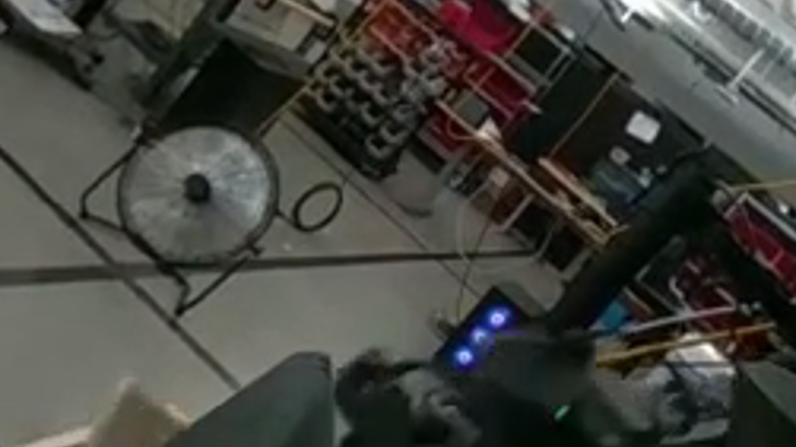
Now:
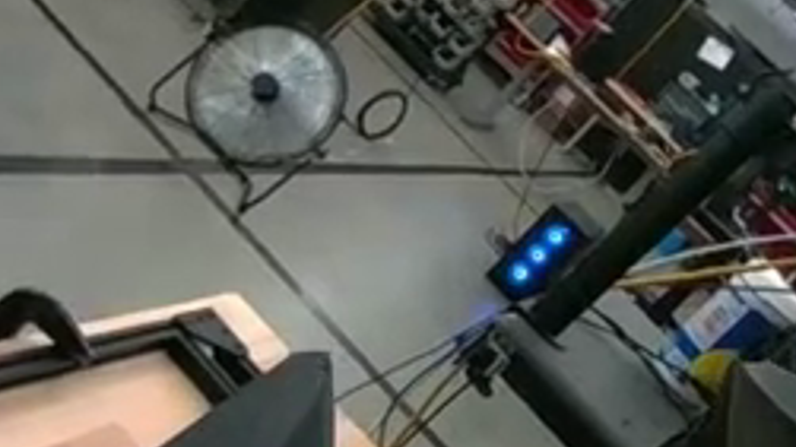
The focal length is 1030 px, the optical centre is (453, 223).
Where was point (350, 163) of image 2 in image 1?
[288, 257]
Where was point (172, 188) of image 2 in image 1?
[107, 294]
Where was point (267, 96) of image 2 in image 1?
[200, 197]
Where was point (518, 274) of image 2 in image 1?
[462, 358]
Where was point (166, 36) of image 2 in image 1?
[95, 142]
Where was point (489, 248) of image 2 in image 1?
[432, 334]
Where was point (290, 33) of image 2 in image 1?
[220, 132]
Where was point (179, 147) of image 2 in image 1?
[111, 252]
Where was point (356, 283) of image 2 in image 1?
hidden
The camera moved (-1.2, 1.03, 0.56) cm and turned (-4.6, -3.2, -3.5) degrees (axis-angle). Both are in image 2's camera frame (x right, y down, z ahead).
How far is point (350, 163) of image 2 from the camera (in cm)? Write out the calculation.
Match in image 1: (288, 257)
Lens distortion: small
Corrected for the turn = (288, 257) rotated by (4.6, 3.2, 3.5) degrees = (347, 166)
Disparity in x = 347 - 350 = -3 px, too small to triangulate
Depth ~ 358.8 cm
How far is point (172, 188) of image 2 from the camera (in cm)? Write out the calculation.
Match in image 1: (107, 294)
Lens distortion: small
Corrected for the turn = (107, 294) rotated by (4.6, 3.2, 3.5) degrees = (169, 192)
Disparity in y = 192 - 188 = 4 px, too small to triangulate
Depth ~ 261.0 cm
